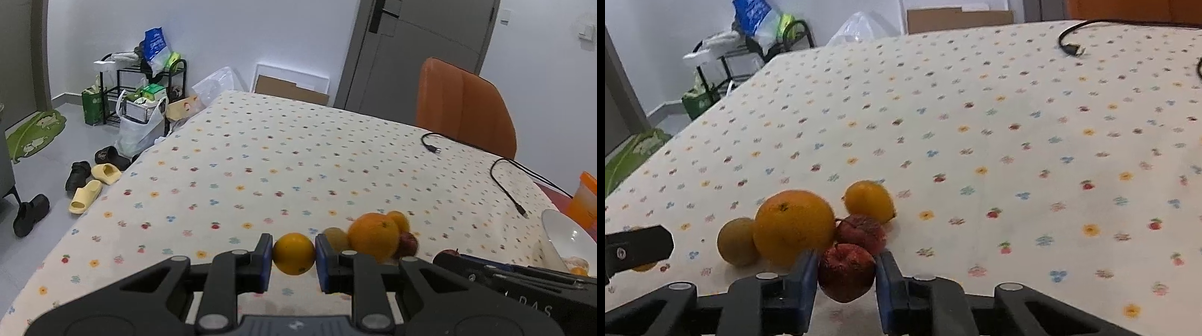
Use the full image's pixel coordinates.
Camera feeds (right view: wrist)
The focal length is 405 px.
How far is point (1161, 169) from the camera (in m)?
0.183
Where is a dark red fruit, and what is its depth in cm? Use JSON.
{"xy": [845, 271], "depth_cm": 12.9}
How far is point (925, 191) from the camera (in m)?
0.229
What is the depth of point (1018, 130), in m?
0.253
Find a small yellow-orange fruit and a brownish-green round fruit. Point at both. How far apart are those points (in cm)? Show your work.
Small yellow-orange fruit: at (868, 200), depth ≈ 20.7 cm
Brownish-green round fruit: at (740, 240), depth ≈ 20.6 cm
Difference in the image plane ≈ 7.1 cm
Depth difference = 20.7 - 20.6 = 0.1 cm
Straight-line distance = √(difference in the image plane² + depth difference²) = √(7.1² + 0.1²) = 7.1 cm
